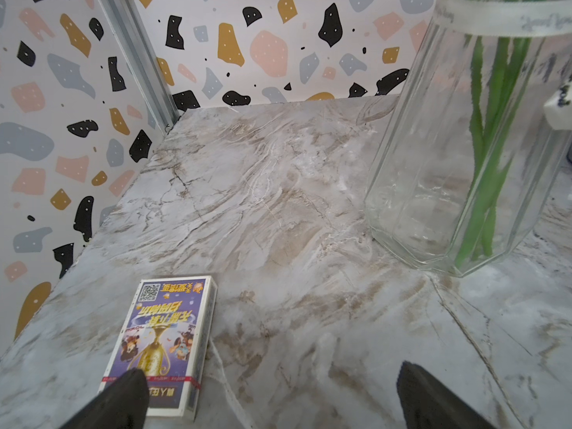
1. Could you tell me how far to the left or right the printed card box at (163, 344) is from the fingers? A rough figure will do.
Left by 0.07 meters
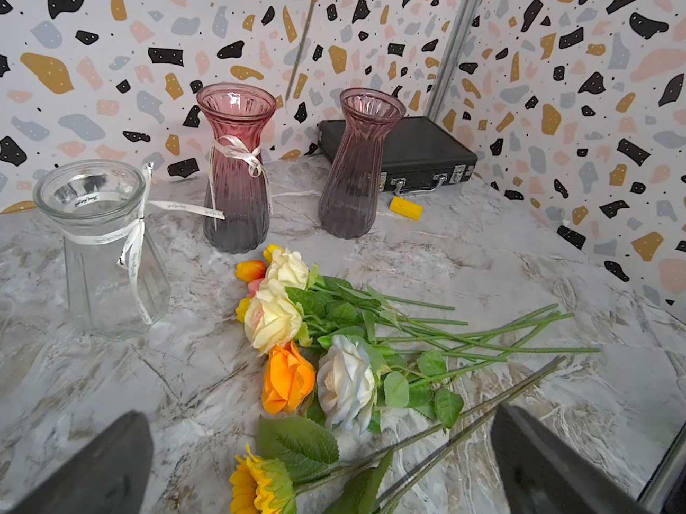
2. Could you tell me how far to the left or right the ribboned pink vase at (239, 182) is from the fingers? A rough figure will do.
Left by 0.11 meters
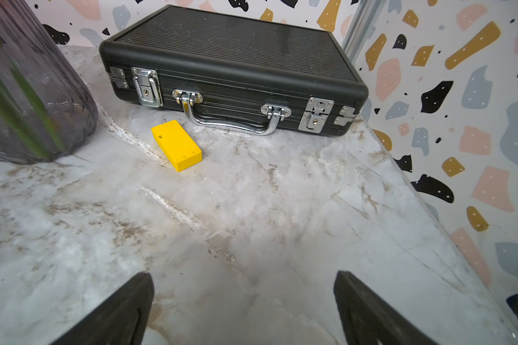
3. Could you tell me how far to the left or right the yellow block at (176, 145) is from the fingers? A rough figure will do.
Left by 0.07 meters
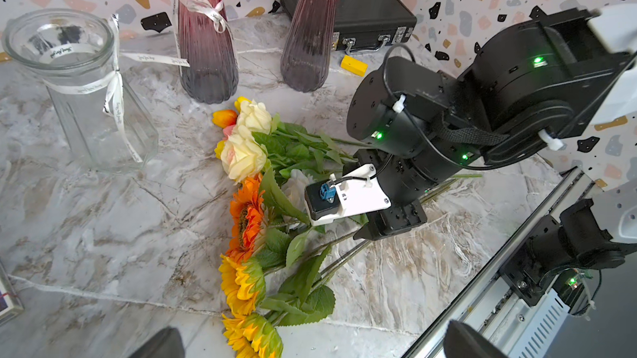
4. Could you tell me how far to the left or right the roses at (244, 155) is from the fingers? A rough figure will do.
Left by 0.10 meters
